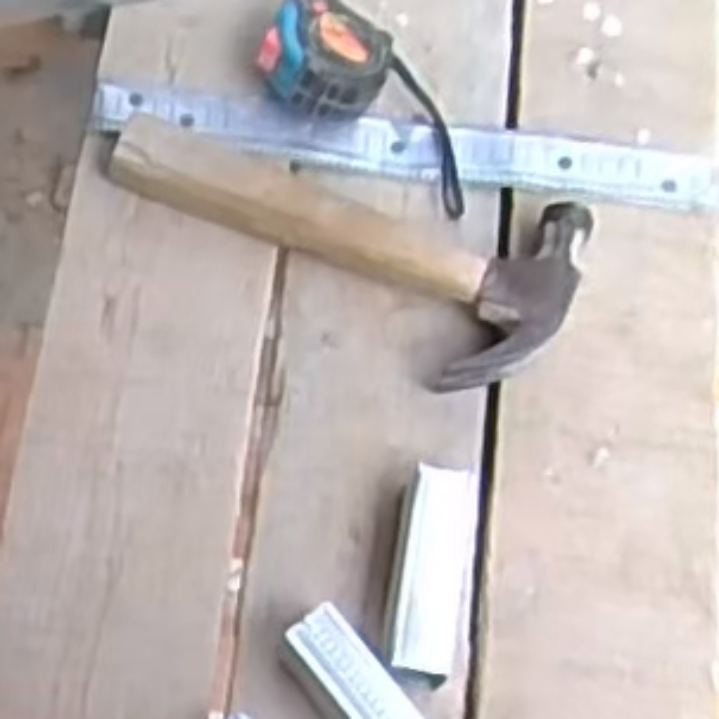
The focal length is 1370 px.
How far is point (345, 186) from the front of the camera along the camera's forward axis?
0.785 m

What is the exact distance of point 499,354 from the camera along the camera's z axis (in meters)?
0.708

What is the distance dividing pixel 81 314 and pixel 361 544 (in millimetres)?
188

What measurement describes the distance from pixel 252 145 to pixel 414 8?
142 mm

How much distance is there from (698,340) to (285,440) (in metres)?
0.223

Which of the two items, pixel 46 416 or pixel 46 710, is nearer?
pixel 46 710

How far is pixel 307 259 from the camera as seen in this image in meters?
0.748

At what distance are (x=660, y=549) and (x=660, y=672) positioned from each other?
6.1 cm

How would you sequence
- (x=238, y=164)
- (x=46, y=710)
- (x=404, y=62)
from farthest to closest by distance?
1. (x=404, y=62)
2. (x=238, y=164)
3. (x=46, y=710)

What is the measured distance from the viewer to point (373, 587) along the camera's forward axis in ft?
2.168

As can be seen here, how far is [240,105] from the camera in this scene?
78.3 centimetres

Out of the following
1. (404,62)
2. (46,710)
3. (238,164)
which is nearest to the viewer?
(46,710)

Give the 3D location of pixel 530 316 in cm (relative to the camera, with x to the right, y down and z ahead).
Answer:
(8.4, -2.0, 71.1)

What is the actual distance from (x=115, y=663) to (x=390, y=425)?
187mm

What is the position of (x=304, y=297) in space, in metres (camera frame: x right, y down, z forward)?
(-0.030, -0.032, 0.738)

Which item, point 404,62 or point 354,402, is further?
point 404,62

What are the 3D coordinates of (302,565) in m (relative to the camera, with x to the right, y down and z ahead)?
(-0.028, 0.100, 0.664)

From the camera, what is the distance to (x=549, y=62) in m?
0.829

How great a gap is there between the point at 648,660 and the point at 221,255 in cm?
29.9

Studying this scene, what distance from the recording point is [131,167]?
72.4cm

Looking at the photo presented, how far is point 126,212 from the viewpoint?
29.23 inches

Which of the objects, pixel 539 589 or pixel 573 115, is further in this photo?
pixel 573 115

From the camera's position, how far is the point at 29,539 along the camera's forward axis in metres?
0.643
